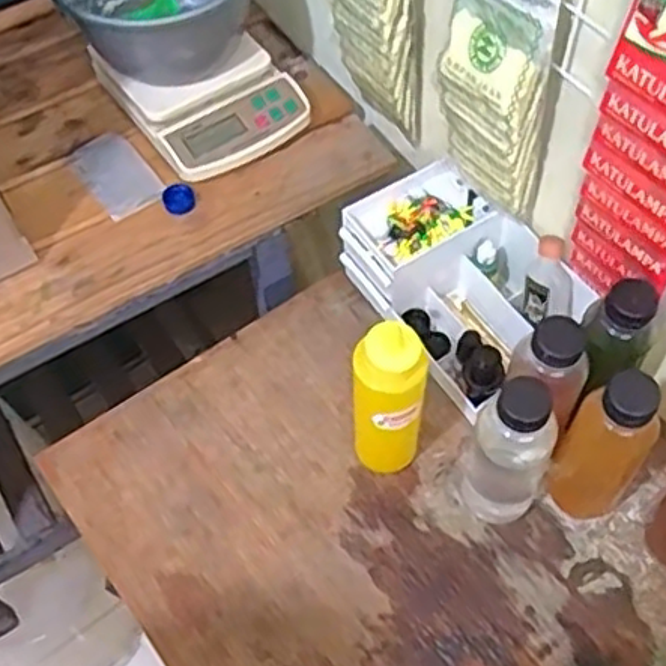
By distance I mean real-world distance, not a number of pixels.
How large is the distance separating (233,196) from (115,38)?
0.183m

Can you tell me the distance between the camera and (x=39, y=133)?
3.079 feet

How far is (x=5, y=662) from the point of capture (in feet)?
4.616

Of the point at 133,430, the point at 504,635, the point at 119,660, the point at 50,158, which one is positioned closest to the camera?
the point at 504,635

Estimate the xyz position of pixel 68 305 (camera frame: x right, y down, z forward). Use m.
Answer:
(-0.244, -0.025, 0.805)

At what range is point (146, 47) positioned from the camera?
2.727ft

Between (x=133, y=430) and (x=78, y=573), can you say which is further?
(x=78, y=573)

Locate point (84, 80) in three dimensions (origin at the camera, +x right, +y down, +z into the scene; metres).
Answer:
(-0.277, -0.284, 0.971)

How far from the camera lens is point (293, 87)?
2.961ft

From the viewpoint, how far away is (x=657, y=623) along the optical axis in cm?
70.4

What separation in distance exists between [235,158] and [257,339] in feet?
0.616

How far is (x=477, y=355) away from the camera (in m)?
0.781

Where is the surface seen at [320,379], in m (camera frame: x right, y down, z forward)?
(-0.011, 0.047, 0.852)

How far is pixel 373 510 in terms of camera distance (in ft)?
2.525

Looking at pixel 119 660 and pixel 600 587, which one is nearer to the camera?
pixel 600 587

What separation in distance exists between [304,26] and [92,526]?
1.957ft

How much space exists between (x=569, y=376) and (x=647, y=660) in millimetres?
249

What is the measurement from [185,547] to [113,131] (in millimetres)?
447

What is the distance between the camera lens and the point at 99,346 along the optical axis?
1623 millimetres

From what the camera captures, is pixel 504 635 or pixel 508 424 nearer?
pixel 508 424

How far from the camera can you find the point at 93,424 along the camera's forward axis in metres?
0.830

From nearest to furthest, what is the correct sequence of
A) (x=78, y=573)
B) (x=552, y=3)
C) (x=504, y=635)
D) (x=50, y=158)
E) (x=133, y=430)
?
(x=552, y=3)
(x=504, y=635)
(x=133, y=430)
(x=50, y=158)
(x=78, y=573)

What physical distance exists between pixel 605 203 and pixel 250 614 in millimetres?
452
